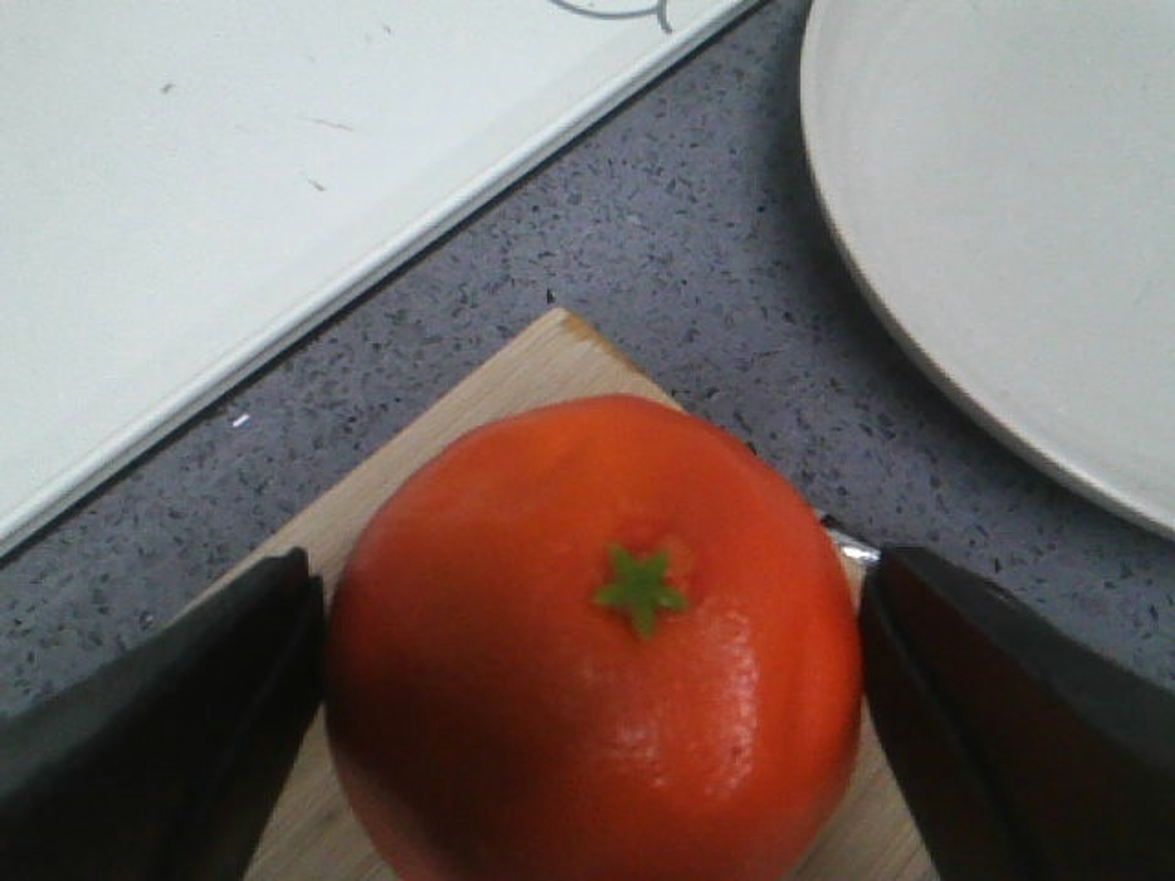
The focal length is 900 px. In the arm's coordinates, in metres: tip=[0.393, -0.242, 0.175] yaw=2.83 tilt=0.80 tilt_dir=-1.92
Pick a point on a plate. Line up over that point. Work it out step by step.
Plate: at (988, 138)
Where the gripper would land: (585, 660)
Offset right in the picture ≈ 0.095 m
Offset up in the picture ≈ 0.130 m
Picture right, in the arm's axes = (cos(yaw), sin(yaw)) = (cos(2.83), sin(2.83)) = (-0.952, 0.307)
Picture up, in the arm's axes = (-sin(yaw), cos(yaw)) = (-0.307, -0.952)
Move = offset right × picture right + offset up × picture up = 0.095 × (-0.952, 0.307) + 0.130 × (-0.307, -0.952) = (-0.130, -0.095) m
New position = tip + move = (0.393, -0.242) + (-0.130, -0.095) = (0.263, -0.337) m
Length of the move = √((-0.130)² + (-0.095)²) = 0.161 m
Lined up before moving (within 0.02 m)? 0.161 ≥ 0.02, so no
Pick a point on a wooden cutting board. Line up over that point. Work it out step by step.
Wooden cutting board: at (557, 362)
Where the gripper would land: (585, 660)
Offset right in the picture ≈ -0.004 m
Offset up in the picture ≈ 0.059 m
Picture right, in the arm's axes = (cos(yaw), sin(yaw)) = (cos(2.83), sin(2.83)) = (-0.952, 0.307)
Picture up, in the arm's axes = (-sin(yaw), cos(yaw)) = (-0.307, -0.952)
Move = offset right × picture right + offset up × picture up = -0.004 × (-0.952, 0.307) + 0.059 × (-0.307, -0.952) = (-0.014, -0.057) m
New position = tip + move = (0.393, -0.242) + (-0.014, -0.057) = (0.379, -0.299) m
Length of the move = √((-0.014)² + (-0.057)²) = 0.059 m
Lined up before moving (within 0.02 m)? 0.059 ≥ 0.02, so no
